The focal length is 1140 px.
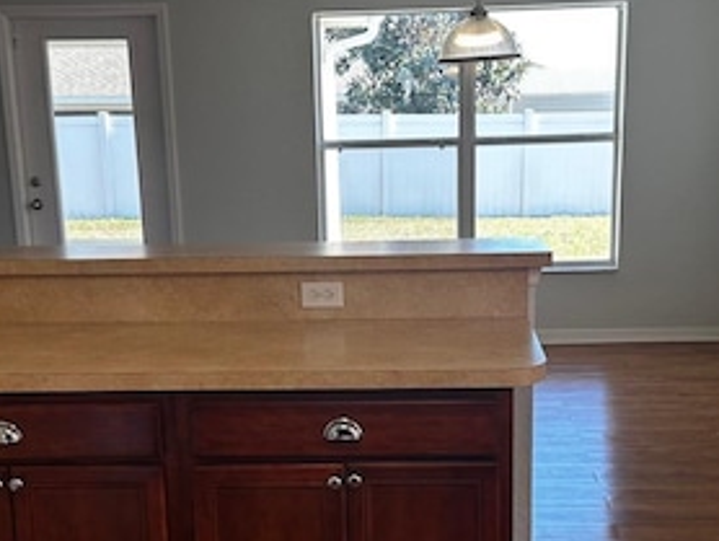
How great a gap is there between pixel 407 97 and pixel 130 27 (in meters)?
1.68

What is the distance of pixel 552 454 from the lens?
4.65 metres

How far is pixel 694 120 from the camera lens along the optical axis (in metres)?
6.87

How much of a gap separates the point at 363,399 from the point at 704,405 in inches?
138

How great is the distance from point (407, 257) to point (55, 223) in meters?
4.64

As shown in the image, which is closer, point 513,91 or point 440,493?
point 440,493

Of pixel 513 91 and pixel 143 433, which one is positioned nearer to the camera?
pixel 143 433

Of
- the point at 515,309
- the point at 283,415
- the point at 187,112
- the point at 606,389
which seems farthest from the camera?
the point at 187,112

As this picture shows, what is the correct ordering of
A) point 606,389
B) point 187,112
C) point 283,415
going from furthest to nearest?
point 187,112
point 606,389
point 283,415

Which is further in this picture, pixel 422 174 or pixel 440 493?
pixel 422 174

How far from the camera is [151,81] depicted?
274 inches

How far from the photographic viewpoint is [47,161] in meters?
7.02

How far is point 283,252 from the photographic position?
118 inches

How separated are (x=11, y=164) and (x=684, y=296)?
164 inches

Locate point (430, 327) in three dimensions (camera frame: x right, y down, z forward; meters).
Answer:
(0.17, 0.14, 2.74)

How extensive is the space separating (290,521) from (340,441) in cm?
21

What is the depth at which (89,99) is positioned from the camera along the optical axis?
275 inches

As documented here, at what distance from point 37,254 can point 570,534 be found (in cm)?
193

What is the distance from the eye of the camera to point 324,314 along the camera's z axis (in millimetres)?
2881

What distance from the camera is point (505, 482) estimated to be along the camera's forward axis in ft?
7.76

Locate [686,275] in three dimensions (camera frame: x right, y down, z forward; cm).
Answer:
(201, 4, 698)

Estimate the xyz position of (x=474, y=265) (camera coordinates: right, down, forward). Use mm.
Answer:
(286, -10, 2831)

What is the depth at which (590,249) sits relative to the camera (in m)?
7.10
